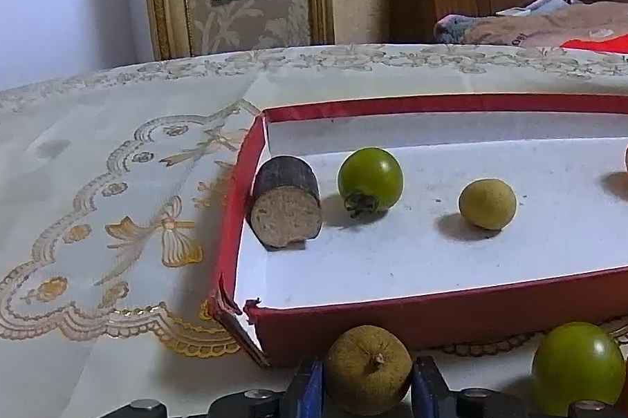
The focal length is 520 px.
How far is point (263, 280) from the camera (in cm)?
22.6
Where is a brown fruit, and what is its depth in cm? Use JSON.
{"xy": [370, 368], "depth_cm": 14.4}
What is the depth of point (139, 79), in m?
0.559
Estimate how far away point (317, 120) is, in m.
0.324
